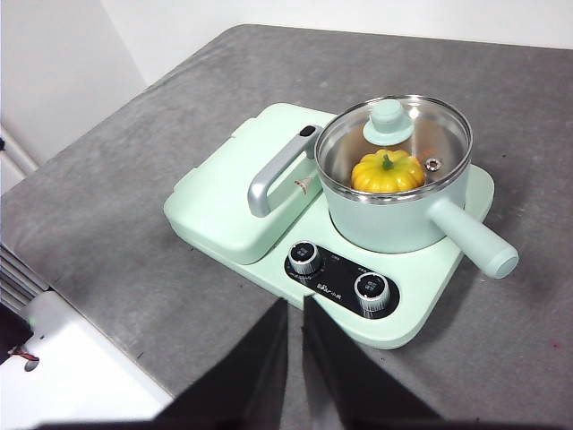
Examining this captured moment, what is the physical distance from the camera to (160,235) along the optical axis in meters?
0.624

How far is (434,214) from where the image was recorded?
37.9 centimetres

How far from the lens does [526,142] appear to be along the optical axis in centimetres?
56.4

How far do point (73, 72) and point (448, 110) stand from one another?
143.5 centimetres

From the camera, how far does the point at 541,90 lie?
2.059 feet

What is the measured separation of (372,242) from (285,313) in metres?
0.329

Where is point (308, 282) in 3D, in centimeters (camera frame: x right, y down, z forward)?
(1.6, 7.4, 43.3)

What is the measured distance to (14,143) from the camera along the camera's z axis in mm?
1373

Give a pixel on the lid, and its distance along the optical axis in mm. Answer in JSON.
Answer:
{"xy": [394, 134], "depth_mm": 396}

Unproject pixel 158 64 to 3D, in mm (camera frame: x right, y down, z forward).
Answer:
(-505, -557, 1518)

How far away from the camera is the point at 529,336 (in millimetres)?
397

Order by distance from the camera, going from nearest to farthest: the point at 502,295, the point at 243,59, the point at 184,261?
the point at 502,295
the point at 184,261
the point at 243,59

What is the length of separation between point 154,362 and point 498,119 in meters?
0.582

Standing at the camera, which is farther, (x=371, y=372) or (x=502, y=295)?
(x=502, y=295)

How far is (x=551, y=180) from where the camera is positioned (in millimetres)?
512

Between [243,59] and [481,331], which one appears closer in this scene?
[481,331]

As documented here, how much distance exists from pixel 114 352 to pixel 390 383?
20.00 inches

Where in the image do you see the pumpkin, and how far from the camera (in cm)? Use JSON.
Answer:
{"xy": [387, 173], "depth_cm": 44.1}

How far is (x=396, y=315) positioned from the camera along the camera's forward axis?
38.6 cm
